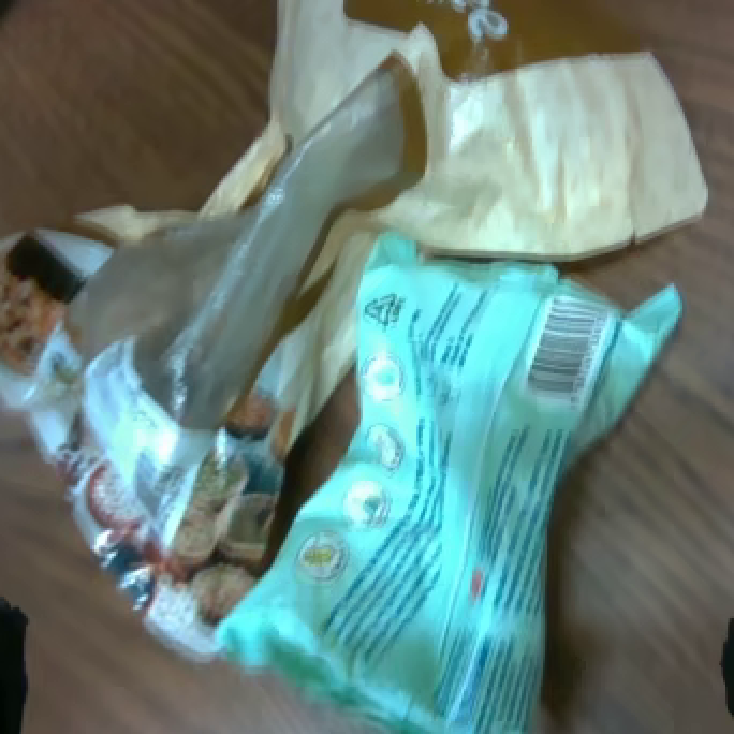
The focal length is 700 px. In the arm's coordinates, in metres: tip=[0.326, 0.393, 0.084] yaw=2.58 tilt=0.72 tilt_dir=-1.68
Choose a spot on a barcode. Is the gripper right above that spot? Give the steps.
Barcode: at (569, 342)
Spot straight below the gripper: (490, 600)
Gap right in the image: about 0.018 m
Gap up in the image: about 0.056 m
Image right, in the arm's axes = (cos(yaw), sin(yaw)) = (cos(2.58), sin(2.58)) = (-0.846, 0.533)
Image up, in the arm's axes = (-sin(yaw), cos(yaw)) = (-0.533, -0.846)
Move = gap right * image right + gap up * image up = 0.018 * (-0.846, 0.533) + 0.056 * (-0.533, -0.846) = (-0.045, -0.038) m
New position = tip + move = (0.326, 0.393) + (-0.045, -0.038) = (0.281, 0.355) m
Distance to move = sqrt((-0.045)^2 + (-0.038)^2) = 0.059 m
Lined up (within 0.02 m)? 0.059 >= 0.02, so no
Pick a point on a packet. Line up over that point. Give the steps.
Packet: at (464, 494)
Spot straight below the gripper: (490, 600)
Gap right in the image: about -0.006 m
Gap up in the image: about 0.022 m
Image right, in the arm's axes = (cos(yaw), sin(yaw)) = (cos(2.58), sin(2.58)) = (-0.846, 0.533)
Image up, in the arm's axes = (-sin(yaw), cos(yaw)) = (-0.533, -0.846)
Move = gap right * image right + gap up * image up = -0.006 * (-0.846, 0.533) + 0.022 * (-0.533, -0.846) = (-0.007, -0.022) m
New position = tip + move = (0.326, 0.393) + (-0.007, -0.022) = (0.319, 0.371) m
Distance to move = sqrt((-0.007)^2 + (-0.022)^2) = 0.023 m
Lined up before moving (within 0.02 m)? 0.023 >= 0.02, so no
